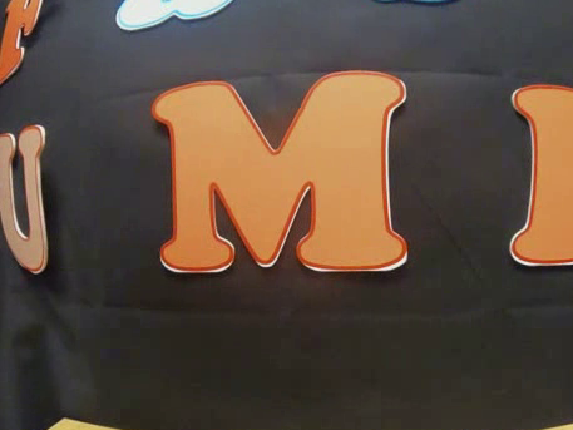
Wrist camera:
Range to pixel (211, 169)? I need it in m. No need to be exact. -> about 0.61 m
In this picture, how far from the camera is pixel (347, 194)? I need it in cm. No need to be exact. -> about 58 cm
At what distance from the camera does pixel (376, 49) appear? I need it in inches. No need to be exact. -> about 23 in
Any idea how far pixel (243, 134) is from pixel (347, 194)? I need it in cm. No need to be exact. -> about 19 cm
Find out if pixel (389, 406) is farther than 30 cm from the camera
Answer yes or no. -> yes
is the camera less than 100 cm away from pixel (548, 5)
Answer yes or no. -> yes
